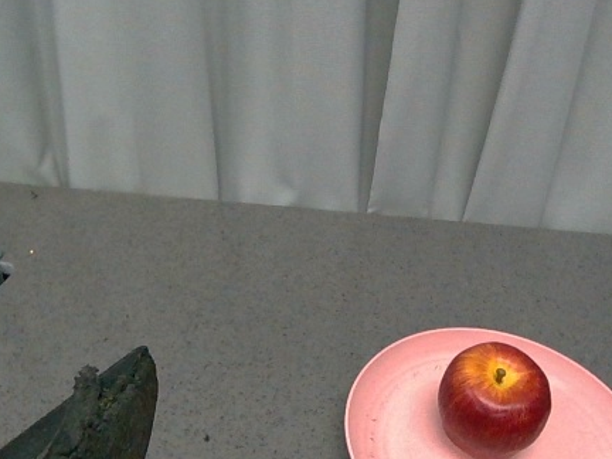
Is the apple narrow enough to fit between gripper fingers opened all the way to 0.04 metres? no
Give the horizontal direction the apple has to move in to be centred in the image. left
